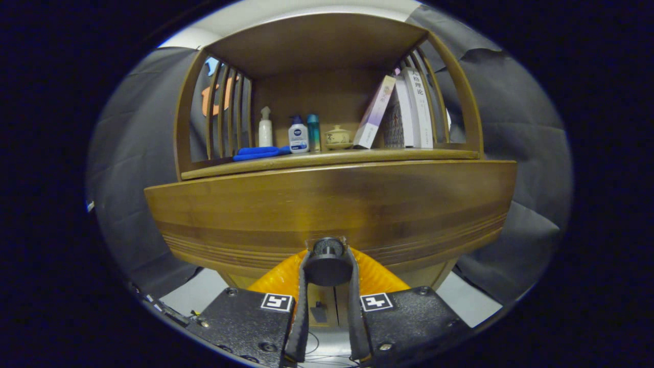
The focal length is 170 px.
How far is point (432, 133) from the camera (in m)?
0.305
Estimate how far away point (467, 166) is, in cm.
17.3
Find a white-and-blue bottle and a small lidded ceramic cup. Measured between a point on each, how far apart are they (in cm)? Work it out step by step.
White-and-blue bottle: at (298, 135), depth ≈ 46.0 cm
Small lidded ceramic cup: at (337, 136), depth ≈ 42.9 cm
Offset across the image ≈ 11.8 cm
Depth offset = 46.0 − 42.9 = 3.1 cm
Distance = √(offset across the image² + depth offset²) = √(11.8² + 3.1²) = 12.2 cm
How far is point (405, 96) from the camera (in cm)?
31.0
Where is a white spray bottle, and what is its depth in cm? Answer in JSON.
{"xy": [264, 128], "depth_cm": 45.0}
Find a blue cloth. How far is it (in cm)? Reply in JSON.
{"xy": [257, 152], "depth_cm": 37.2}
